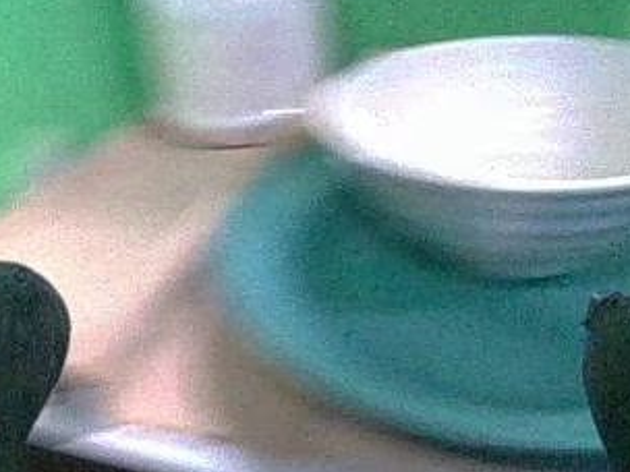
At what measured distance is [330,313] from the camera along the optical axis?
0.298m

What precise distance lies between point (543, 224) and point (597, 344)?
18.3cm

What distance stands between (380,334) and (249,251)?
0.059 metres

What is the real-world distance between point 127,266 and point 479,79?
0.174m

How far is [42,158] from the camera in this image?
0.423 metres

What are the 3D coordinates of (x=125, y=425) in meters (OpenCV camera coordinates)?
(-0.063, 0.063, 0.275)

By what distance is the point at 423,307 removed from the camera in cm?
30.7

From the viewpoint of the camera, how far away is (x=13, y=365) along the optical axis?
0.274 feet

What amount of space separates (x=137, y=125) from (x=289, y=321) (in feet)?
0.760

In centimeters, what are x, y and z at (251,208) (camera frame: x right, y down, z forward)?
(-2.6, -1.1, 34.0)

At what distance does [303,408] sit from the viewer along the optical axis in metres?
0.273

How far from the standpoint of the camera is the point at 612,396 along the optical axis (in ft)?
0.314

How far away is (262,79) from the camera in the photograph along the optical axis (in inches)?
17.69

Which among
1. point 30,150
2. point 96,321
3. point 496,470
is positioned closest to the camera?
point 496,470

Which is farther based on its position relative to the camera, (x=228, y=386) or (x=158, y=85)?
(x=158, y=85)

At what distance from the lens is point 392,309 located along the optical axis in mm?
306

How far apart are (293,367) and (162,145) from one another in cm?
22.1

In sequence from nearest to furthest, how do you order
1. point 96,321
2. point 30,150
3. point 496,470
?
point 496,470 < point 96,321 < point 30,150

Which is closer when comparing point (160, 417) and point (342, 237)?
point (160, 417)

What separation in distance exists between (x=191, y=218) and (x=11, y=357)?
300 mm

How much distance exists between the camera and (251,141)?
45.6 cm

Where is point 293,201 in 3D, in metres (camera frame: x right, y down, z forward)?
(-0.009, -0.014, 0.350)

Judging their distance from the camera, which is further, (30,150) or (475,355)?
(30,150)
